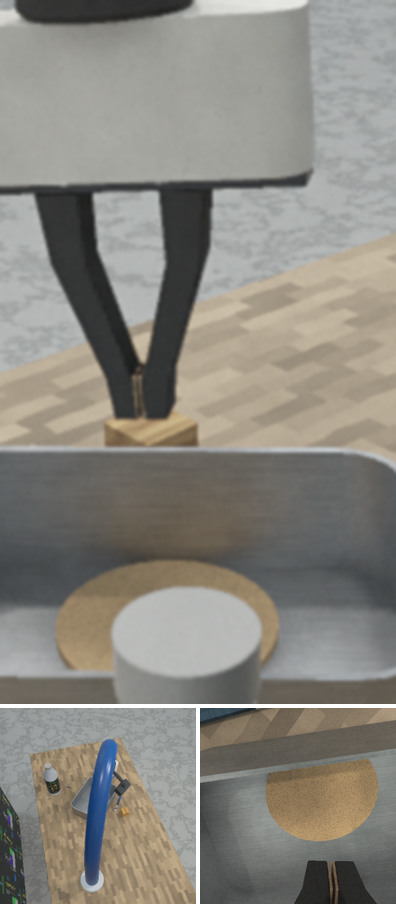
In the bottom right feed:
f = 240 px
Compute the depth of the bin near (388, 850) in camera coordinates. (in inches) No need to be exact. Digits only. 9
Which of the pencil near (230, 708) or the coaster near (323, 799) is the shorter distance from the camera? pencil
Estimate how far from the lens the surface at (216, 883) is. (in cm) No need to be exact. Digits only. 21
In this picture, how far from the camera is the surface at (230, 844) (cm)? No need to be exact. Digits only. 22
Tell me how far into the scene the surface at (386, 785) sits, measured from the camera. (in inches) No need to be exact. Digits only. 8
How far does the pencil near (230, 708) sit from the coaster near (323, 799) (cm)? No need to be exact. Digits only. 9
